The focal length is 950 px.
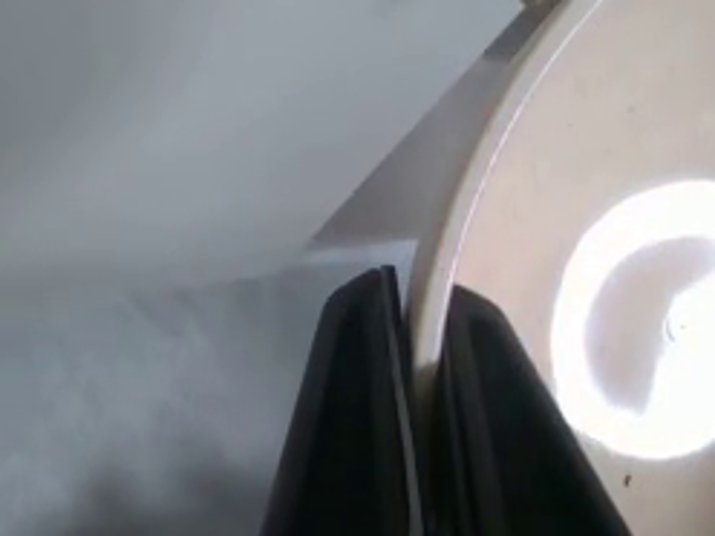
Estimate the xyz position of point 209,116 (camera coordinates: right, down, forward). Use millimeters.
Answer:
(-63, -63, 401)

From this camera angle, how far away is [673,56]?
0.145 metres

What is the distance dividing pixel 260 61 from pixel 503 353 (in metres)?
0.280

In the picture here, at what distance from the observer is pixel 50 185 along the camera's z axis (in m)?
0.436

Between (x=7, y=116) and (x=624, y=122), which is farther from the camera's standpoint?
(x=7, y=116)

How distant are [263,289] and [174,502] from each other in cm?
19.7

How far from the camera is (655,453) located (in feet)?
0.559

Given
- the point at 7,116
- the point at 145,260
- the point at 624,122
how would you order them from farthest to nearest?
the point at 145,260 > the point at 7,116 > the point at 624,122

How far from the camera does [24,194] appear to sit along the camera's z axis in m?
0.441

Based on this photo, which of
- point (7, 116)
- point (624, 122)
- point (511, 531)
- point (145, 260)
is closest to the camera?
point (511, 531)

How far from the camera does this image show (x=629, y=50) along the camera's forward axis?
0.139 meters

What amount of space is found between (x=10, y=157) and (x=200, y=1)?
0.447 ft

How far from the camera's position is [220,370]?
0.789 meters

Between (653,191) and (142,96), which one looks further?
(142,96)

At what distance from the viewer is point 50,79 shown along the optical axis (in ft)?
1.093

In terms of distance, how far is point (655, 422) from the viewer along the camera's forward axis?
0.558 ft

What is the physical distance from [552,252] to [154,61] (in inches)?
8.70

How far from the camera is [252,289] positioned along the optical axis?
0.817m

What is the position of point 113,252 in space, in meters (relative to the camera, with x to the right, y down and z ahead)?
(-0.146, -0.009, 0.566)

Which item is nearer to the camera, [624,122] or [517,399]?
[517,399]

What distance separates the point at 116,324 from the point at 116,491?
136mm

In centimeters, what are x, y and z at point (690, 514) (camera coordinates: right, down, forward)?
(6.1, 4.5, 17.0)
